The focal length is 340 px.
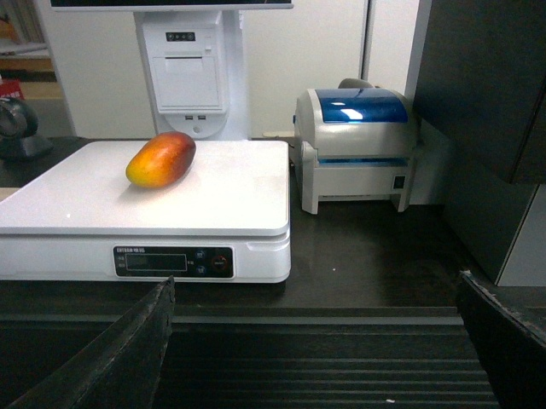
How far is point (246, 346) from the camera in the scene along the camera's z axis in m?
0.408

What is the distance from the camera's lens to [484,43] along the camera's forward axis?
31.8cm

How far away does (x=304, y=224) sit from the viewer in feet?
1.751

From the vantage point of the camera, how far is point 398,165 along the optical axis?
0.512 meters

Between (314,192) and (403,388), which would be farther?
(314,192)

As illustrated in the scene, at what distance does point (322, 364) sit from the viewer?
1.388ft

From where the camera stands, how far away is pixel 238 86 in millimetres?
628

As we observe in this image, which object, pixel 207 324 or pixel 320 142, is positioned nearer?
pixel 207 324

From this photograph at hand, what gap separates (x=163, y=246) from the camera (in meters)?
0.368

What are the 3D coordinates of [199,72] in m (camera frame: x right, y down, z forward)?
(-0.139, -0.233, 0.579)

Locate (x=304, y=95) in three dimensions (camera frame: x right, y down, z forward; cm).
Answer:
(3.7, -19.3, 57.6)

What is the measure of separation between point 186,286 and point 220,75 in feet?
1.194

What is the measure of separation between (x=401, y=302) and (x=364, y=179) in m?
0.201

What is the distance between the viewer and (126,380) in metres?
0.073

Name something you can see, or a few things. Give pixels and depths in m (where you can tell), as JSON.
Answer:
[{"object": "dark red mango", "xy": [161, 159], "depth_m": 0.420}, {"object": "scale", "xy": [222, 200]}]

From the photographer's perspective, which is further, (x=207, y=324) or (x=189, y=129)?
(x=189, y=129)

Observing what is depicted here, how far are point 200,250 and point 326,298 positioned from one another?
153 millimetres

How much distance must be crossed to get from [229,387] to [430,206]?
0.411 metres
